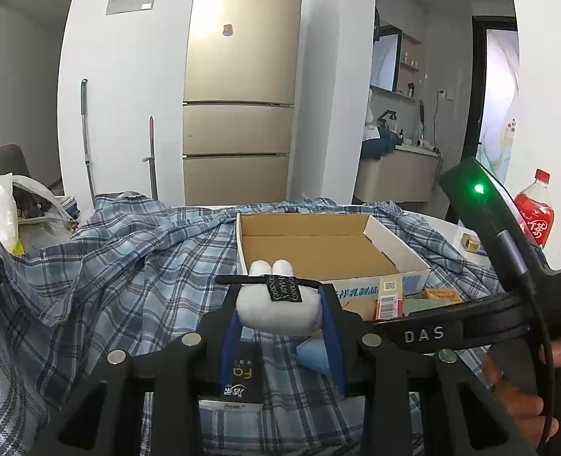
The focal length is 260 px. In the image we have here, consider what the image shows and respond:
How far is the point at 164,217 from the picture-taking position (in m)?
0.450

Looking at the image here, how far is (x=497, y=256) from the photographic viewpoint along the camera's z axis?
0.092m

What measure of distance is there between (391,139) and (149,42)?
165.0cm

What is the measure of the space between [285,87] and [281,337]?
1.154 metres

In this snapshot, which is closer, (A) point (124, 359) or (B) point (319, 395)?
(A) point (124, 359)

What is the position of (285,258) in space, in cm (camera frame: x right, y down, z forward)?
(0.7, 4.4, 37.4)

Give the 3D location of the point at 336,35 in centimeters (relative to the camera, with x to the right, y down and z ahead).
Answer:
(31.5, -107.5, 112.5)

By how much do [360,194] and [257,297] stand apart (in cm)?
170.4

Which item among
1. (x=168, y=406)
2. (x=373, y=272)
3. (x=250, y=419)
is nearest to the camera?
(x=168, y=406)

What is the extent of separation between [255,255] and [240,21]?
3.626 ft

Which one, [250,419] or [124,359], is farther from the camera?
[250,419]

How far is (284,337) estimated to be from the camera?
0.243 metres

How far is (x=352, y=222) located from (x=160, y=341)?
366mm

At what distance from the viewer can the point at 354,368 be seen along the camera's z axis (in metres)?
0.067

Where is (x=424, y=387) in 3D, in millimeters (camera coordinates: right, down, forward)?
(45, 51, 61)

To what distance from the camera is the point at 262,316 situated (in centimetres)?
10.2

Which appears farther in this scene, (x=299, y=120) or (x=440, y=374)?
(x=299, y=120)

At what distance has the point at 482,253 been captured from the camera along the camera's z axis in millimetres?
430

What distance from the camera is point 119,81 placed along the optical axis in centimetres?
117.7

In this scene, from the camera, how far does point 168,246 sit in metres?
0.364

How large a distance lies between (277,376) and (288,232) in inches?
10.58

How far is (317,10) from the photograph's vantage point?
48.78 inches

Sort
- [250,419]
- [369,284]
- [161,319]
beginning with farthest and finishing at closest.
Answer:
[369,284] → [161,319] → [250,419]
